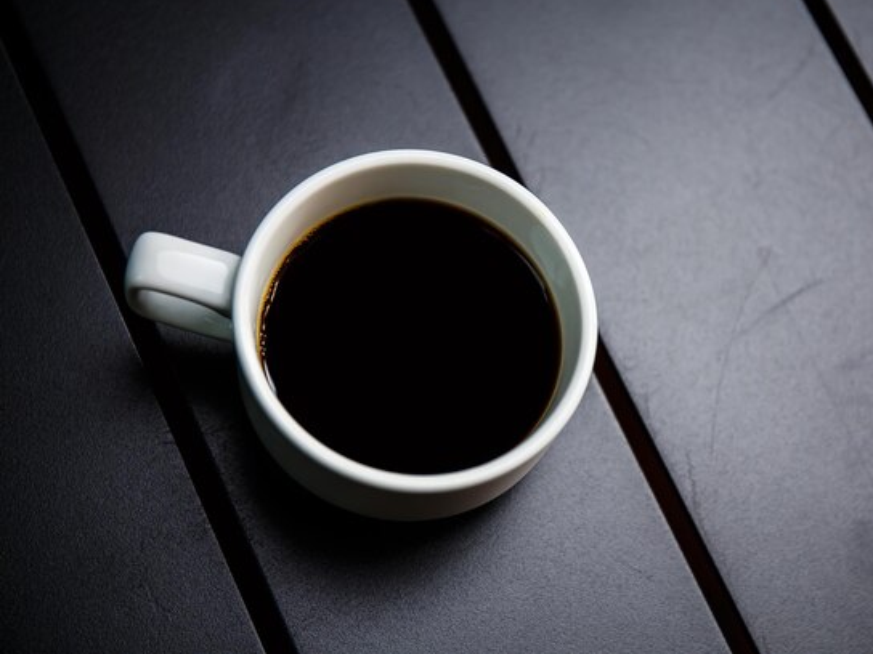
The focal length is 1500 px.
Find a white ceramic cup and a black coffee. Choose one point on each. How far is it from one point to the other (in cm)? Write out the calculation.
White ceramic cup: pixel (247, 279), depth ≈ 34.7 cm
Black coffee: pixel (411, 337), depth ≈ 38.2 cm
Offset in the image plane ≈ 3.8 cm
Depth offset = 38.2 − 34.7 = 3.5 cm
Straight-line distance = √(offset in the image plane² + depth offset²) = √(3.8² + 3.5²) = 5.2 cm
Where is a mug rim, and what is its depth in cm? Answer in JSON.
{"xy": [377, 473], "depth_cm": 34.1}
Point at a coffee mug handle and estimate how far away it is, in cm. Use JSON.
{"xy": [182, 284], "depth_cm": 35.0}
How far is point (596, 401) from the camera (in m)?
0.406
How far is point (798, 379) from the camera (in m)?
0.417
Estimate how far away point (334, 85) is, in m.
0.419
